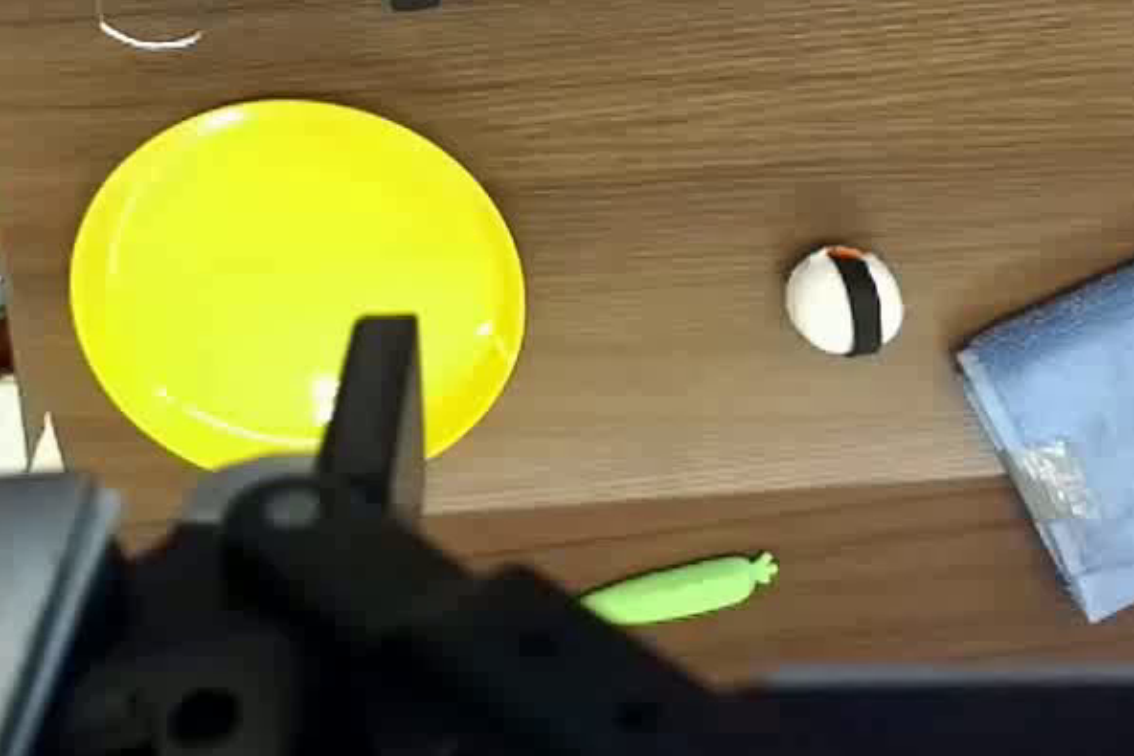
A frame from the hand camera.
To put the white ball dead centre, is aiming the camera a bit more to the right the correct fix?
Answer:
yes
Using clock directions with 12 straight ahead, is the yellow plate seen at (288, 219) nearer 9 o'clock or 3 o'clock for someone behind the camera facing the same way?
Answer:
9 o'clock
